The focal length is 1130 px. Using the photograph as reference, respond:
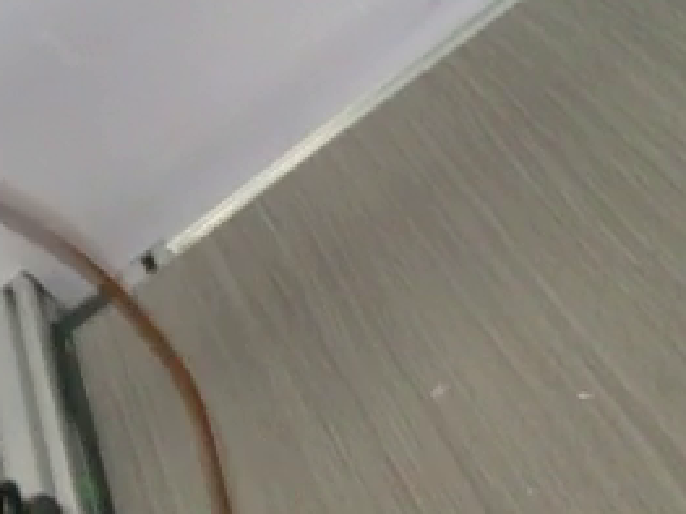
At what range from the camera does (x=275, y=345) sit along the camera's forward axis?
570 mm

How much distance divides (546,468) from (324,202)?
0.243m

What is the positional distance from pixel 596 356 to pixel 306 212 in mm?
223

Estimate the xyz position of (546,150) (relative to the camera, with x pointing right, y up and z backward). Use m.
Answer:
(0.099, 0.050, -0.560)

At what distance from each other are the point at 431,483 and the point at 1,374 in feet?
1.097

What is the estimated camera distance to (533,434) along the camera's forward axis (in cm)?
44.8

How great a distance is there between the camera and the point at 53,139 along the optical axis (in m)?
0.715

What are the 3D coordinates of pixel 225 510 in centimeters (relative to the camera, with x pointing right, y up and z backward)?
(-5.3, -11.6, -50.6)

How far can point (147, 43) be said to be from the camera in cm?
70.5

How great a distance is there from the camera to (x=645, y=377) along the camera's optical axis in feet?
1.440

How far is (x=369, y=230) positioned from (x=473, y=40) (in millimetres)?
138

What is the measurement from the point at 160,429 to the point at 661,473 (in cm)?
27.2

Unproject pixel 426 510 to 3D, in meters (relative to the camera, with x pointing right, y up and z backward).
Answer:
(0.034, -0.103, -0.451)

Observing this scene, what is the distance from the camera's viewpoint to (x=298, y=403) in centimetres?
53.4

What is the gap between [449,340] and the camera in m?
0.508

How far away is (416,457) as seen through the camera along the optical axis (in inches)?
18.57

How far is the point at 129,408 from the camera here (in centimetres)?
60.5

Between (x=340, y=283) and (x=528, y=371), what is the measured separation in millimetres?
135
